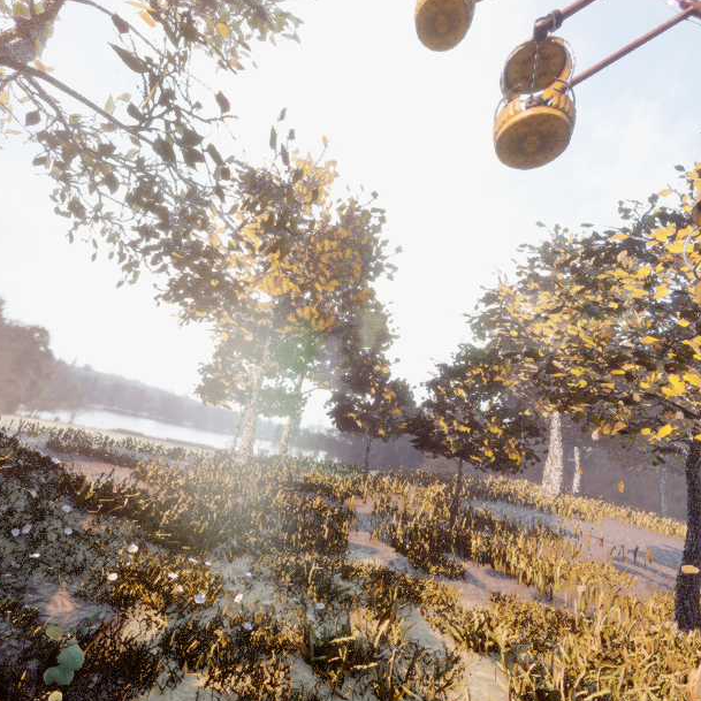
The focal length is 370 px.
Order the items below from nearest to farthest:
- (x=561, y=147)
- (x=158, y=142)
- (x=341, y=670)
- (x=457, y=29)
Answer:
(x=341, y=670), (x=561, y=147), (x=457, y=29), (x=158, y=142)

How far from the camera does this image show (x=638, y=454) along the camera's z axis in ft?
190

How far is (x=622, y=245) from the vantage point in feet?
56.9

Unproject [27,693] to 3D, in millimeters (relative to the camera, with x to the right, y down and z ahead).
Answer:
(-5503, 5830, 6377)

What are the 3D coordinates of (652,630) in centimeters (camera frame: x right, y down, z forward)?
(1113, 1031, 1370)

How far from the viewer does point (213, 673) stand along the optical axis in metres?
7.39

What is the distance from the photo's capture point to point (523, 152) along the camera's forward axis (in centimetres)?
880

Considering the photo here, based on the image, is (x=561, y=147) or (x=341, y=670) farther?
(x=561, y=147)

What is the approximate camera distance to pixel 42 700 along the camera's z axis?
612cm

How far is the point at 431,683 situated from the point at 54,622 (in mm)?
8370

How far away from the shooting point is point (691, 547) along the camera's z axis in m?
14.8

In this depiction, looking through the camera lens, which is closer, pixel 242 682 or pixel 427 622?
pixel 242 682

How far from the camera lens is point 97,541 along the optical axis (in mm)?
11017

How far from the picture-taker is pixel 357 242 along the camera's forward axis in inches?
1499

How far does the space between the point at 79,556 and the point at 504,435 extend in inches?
804

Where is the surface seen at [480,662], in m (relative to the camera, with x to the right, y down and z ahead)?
(3.41, 8.17, 9.76)

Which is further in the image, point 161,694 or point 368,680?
point 368,680

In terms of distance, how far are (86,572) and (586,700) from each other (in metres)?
12.7

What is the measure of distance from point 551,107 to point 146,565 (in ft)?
53.0

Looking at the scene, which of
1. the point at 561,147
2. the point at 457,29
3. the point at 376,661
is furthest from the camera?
the point at 457,29

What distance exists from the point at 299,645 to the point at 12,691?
506 cm

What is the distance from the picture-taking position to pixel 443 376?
25438mm

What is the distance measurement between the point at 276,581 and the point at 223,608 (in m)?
2.24
